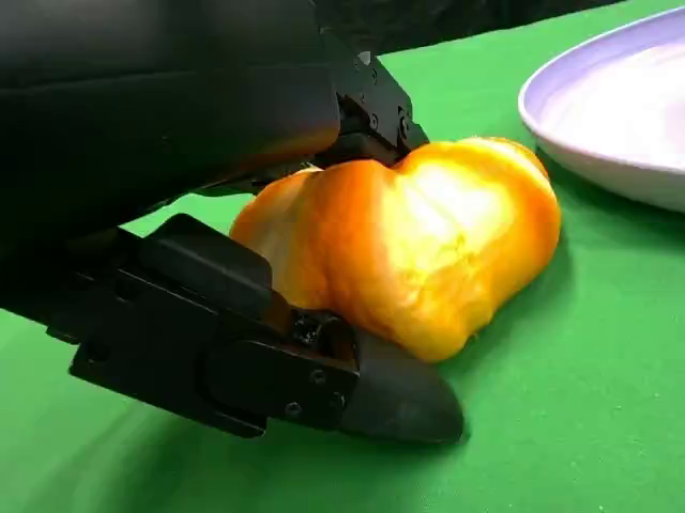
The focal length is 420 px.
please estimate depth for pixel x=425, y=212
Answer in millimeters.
109
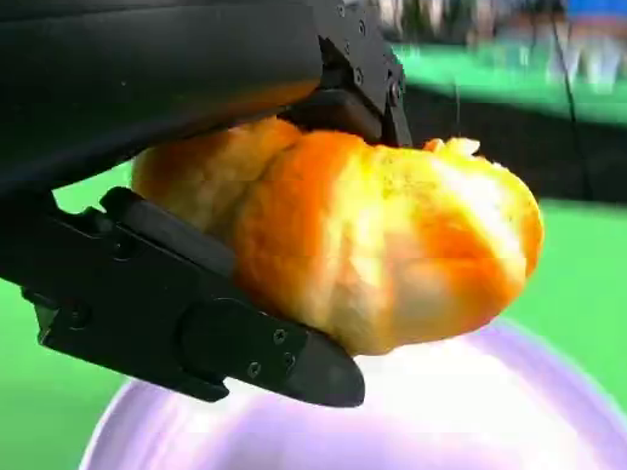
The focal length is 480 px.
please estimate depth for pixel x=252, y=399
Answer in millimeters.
224
